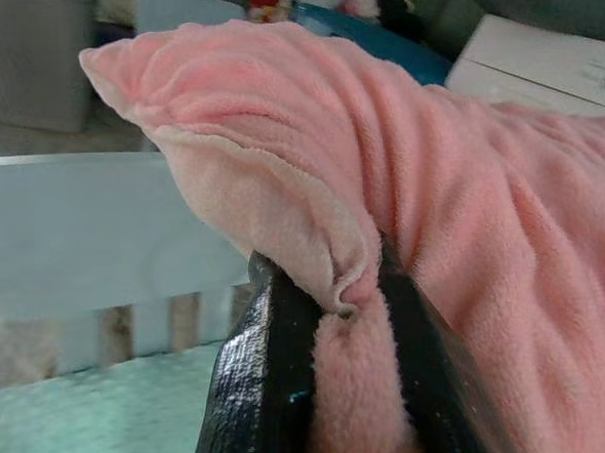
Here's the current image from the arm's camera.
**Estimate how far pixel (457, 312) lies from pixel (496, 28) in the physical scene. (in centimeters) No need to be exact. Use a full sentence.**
Pixel (496, 28) and pixel (457, 312) sit about 101 centimeters from each other.

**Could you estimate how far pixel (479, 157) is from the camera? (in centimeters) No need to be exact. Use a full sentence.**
Looking through the camera, pixel (479, 157) is about 11 centimeters away.

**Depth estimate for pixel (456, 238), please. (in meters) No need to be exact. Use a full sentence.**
From the lens, pixel (456, 238) is about 0.09 meters away.

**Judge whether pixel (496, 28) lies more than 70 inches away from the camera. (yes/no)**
No

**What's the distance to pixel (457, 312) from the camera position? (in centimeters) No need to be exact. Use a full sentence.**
The z-distance from the camera to pixel (457, 312) is 8 centimeters.

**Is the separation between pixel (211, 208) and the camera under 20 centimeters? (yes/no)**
Yes

